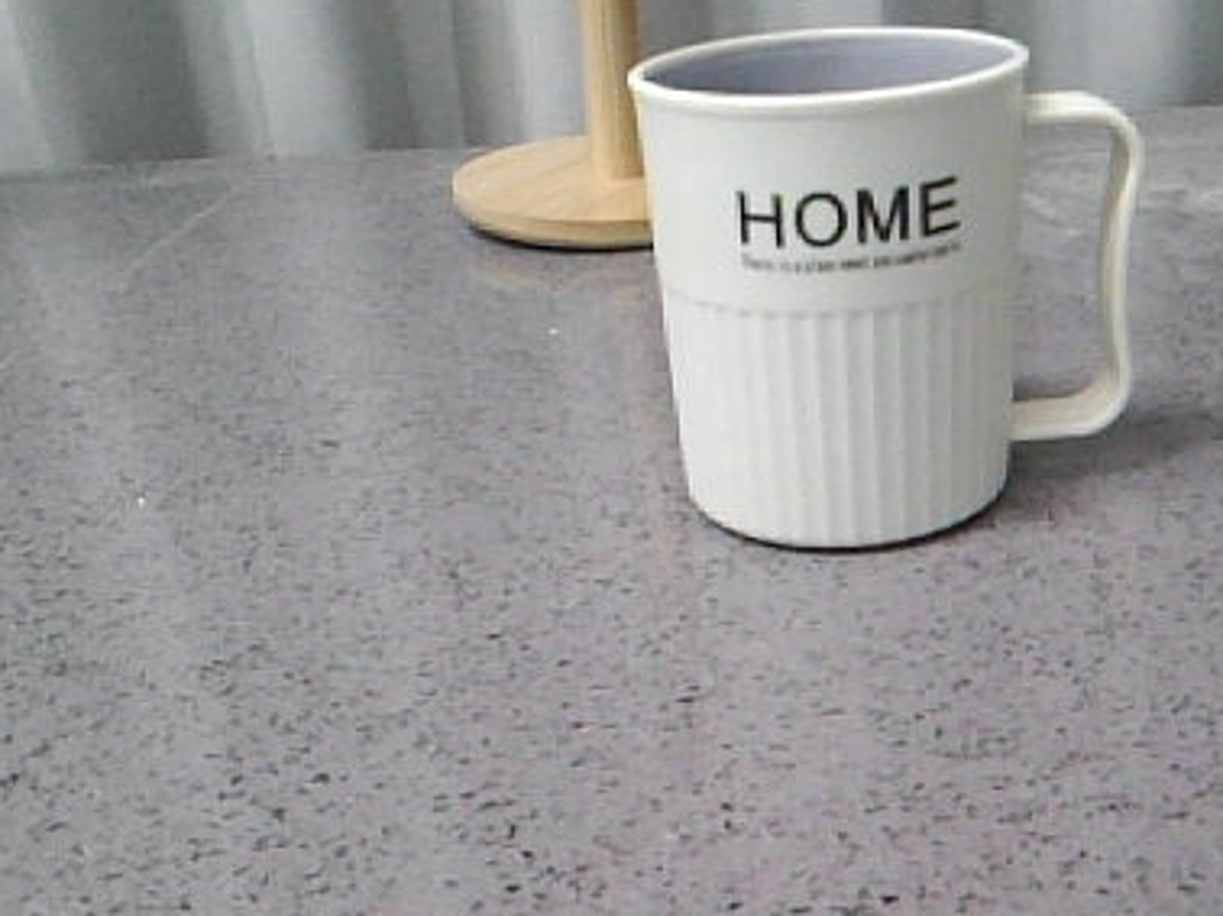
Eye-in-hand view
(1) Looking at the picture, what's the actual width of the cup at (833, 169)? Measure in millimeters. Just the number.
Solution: 106
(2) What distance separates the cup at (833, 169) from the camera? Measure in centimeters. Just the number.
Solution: 31
